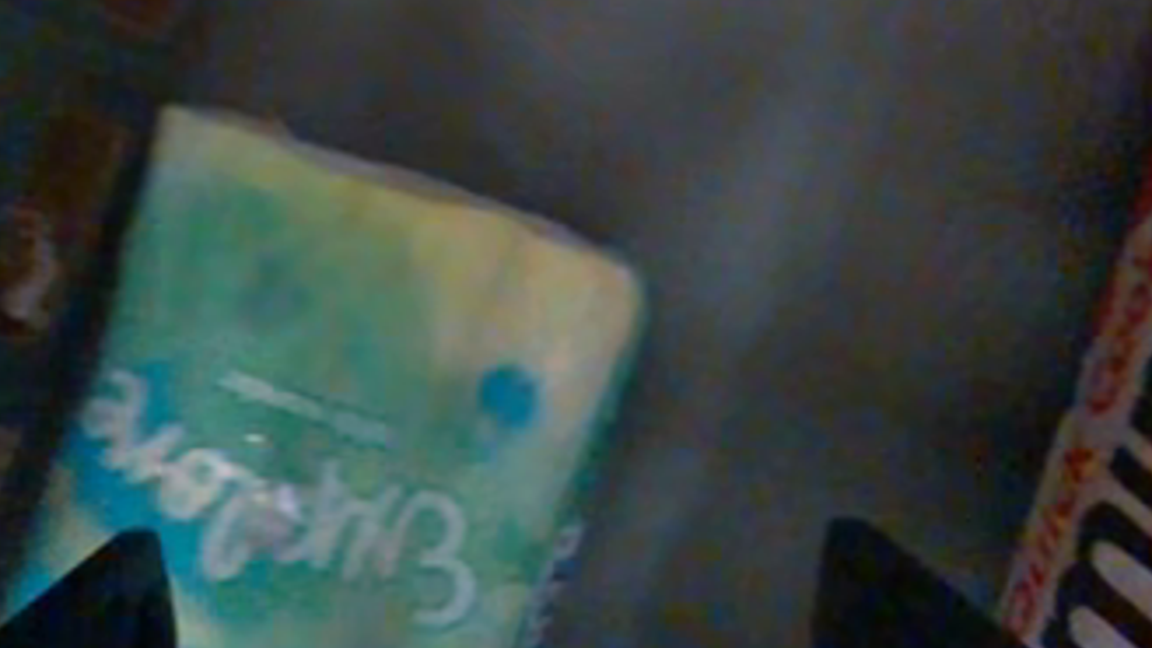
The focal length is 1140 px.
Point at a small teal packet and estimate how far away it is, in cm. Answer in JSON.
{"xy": [369, 341], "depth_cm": 11.8}
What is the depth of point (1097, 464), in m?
0.10
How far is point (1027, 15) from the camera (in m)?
0.12
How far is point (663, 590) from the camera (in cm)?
13.2
